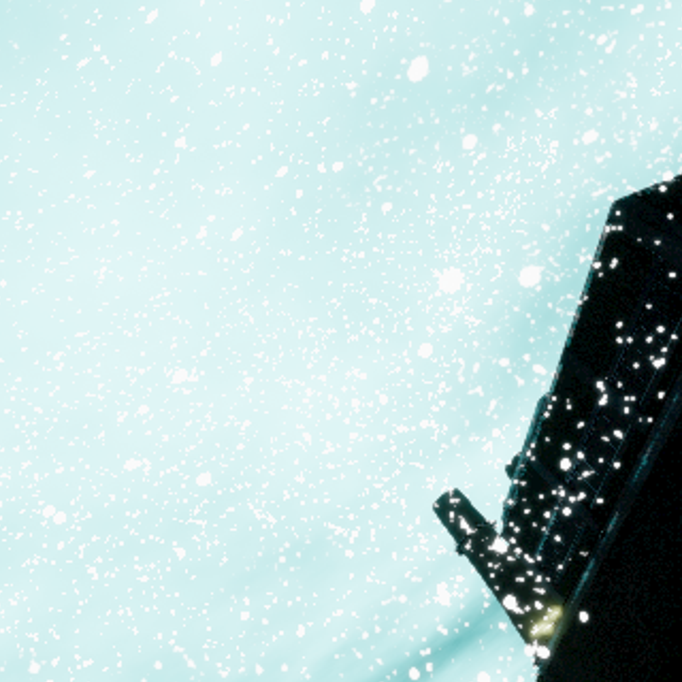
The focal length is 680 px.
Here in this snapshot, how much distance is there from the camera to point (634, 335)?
28.9 metres

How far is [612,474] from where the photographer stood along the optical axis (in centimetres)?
3334

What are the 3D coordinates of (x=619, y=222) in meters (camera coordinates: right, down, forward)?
(10.63, -4.72, 26.80)

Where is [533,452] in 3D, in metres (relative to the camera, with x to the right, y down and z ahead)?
(10.22, 5.74, 38.03)

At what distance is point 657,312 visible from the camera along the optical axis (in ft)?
90.0

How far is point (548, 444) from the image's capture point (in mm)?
36812

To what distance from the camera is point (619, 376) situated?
100ft

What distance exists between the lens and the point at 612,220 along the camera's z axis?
27.0 meters

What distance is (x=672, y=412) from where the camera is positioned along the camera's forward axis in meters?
7.35

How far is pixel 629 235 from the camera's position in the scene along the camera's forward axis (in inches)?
1048

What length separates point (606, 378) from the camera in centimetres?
3042
